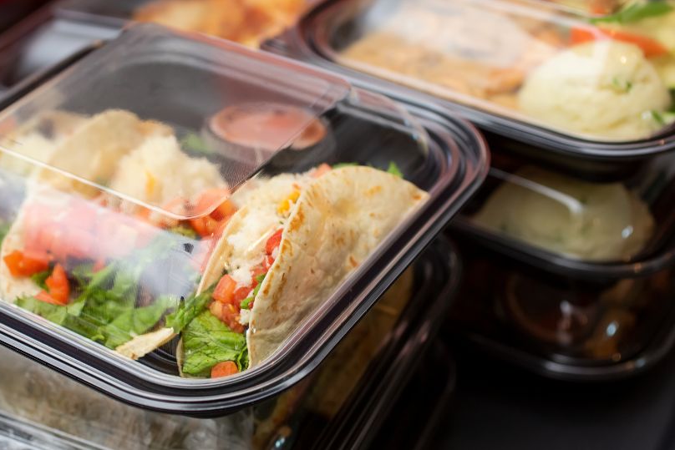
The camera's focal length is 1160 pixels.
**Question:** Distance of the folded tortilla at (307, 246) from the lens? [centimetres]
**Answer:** 44.8 centimetres

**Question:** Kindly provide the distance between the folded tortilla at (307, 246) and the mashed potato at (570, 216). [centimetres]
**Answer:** 17.0 centimetres

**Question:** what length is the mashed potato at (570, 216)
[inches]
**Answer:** 3.2 inches

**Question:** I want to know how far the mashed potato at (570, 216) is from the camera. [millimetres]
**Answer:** 557 millimetres

